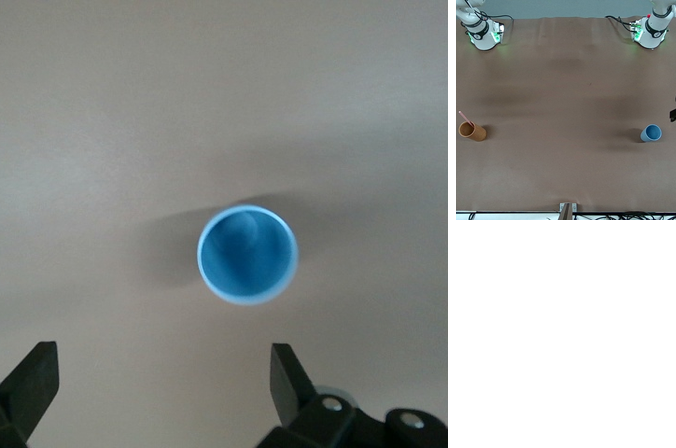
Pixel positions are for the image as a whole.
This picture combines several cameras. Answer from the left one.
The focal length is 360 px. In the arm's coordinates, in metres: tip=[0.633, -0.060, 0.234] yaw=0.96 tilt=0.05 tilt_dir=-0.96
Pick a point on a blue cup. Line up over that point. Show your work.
Blue cup: at (247, 254)
Spot straight below the gripper: (181, 257)
Gap right in the image ≈ 0.071 m
Gap up in the image ≈ 0.005 m
Image right, in the arm's axes = (cos(yaw), sin(yaw)) = (cos(0.96), sin(0.96)) = (0.574, 0.819)
Image up, in the arm's axes = (-sin(yaw), cos(yaw)) = (-0.819, 0.574)
Move = gap right · image right + gap up · image up = 0.071 · (0.574, 0.819) + 0.005 · (-0.819, 0.574) = (0.037, 0.061) m
Target = tip + move = (0.633, -0.060) + (0.037, 0.061) = (0.670, 0.001) m
Length of the move = √(0.037² + 0.061²) = 0.071 m
Lined up before moving (within 0.02 m)? 0.071 ≥ 0.02, so no
